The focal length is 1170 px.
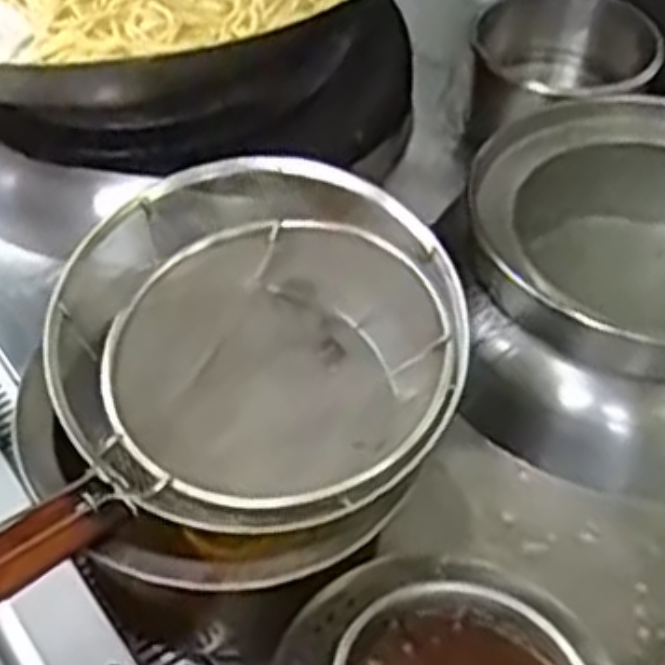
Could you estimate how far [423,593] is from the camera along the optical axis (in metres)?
0.786

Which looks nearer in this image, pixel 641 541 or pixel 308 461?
pixel 308 461

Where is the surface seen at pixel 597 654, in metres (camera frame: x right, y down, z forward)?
(0.166, 0.204, 0.788)

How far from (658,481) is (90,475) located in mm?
512

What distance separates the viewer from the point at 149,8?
3.474ft

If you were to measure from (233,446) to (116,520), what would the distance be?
0.105 metres

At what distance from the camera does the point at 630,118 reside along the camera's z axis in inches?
43.68

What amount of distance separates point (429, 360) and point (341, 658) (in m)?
0.211

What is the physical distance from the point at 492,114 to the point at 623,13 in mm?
183

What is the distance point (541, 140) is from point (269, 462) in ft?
1.538

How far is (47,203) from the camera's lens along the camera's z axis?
1.230 meters

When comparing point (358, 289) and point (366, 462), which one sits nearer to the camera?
point (366, 462)

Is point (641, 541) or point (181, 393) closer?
point (181, 393)

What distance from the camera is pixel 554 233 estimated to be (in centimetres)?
110.3

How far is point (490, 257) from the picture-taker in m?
1.066

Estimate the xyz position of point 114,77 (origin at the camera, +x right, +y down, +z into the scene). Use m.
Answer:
(-0.177, -0.208, 0.934)

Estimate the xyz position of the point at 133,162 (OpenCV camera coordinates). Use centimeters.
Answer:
(-20.2, -17.2, 117.1)

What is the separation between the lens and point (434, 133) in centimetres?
138.1

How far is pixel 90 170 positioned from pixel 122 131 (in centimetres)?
8.4

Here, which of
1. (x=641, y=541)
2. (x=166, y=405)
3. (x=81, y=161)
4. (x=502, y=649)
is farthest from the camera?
(x=81, y=161)

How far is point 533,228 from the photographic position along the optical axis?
1.104 m

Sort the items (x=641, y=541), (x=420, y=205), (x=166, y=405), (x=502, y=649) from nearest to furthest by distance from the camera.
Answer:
(x=502, y=649) < (x=166, y=405) < (x=641, y=541) < (x=420, y=205)

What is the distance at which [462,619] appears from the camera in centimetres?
78.3
